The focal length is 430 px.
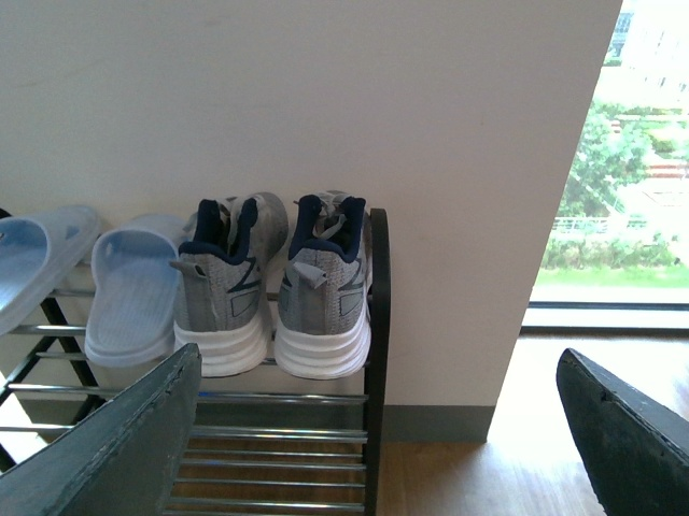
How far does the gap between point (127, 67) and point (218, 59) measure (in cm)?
10.0

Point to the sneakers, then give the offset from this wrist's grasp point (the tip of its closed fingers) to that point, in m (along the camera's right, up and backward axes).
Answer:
(320, 296), offset (-0.027, -0.003, -0.230)

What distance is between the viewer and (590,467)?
0.087m

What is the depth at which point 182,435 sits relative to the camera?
0.090m

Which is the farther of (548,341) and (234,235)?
(548,341)

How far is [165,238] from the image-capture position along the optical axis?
1.386ft

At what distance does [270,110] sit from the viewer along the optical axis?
490 mm

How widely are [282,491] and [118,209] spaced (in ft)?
1.874

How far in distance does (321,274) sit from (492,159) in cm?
30.8

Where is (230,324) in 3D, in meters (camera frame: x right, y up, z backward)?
(-0.097, -0.052, -0.367)

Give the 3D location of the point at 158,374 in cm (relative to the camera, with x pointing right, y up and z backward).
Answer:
(-3.7, -2.2, -8.5)

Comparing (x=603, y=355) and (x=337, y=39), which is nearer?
(x=337, y=39)

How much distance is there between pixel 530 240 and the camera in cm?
57.9

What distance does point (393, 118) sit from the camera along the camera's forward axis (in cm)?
49.6

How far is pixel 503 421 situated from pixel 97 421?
95.4 centimetres

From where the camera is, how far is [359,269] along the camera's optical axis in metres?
0.337

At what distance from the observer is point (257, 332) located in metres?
0.396

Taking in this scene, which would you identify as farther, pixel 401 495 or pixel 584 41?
pixel 401 495
